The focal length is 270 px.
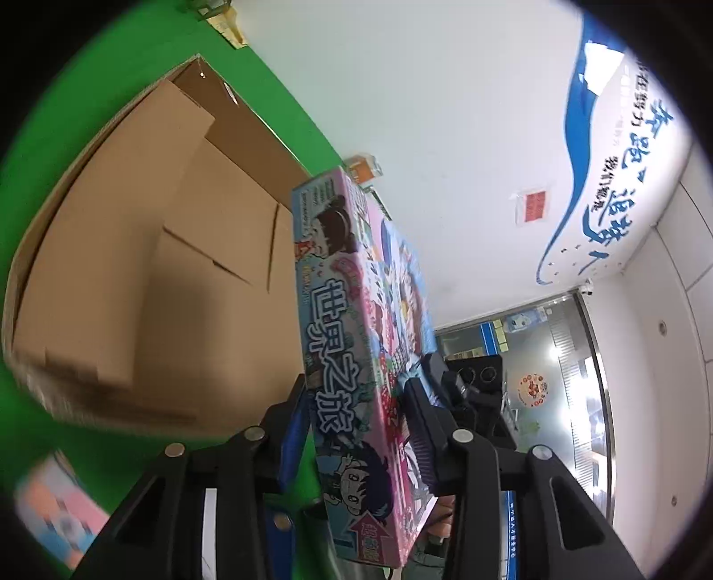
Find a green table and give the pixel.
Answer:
(112, 89)

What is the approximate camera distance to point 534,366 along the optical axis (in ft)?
6.80

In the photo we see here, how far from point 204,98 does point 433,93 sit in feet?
2.37

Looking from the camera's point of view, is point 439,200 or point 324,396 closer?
point 324,396

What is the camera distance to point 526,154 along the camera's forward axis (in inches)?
31.51

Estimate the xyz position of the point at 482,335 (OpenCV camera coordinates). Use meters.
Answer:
(1.181, 0.283, 2.406)

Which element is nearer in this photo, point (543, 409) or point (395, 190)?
point (395, 190)

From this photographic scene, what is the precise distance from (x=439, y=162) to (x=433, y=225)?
13.38 inches

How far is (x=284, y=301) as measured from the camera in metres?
0.34

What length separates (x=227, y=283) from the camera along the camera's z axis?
0.26 m

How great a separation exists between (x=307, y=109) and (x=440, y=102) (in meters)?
0.41

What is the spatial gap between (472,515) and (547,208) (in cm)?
146.1

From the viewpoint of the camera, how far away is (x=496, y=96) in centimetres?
61.1

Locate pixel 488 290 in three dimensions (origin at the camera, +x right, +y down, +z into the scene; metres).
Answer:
(0.905, -0.105, 1.754)

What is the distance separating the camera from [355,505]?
8.1 cm

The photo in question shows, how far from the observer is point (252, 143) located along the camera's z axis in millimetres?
274

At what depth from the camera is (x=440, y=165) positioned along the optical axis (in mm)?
884

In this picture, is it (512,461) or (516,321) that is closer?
(512,461)

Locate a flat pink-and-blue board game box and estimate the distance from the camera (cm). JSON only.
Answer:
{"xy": [348, 335], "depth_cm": 9.5}
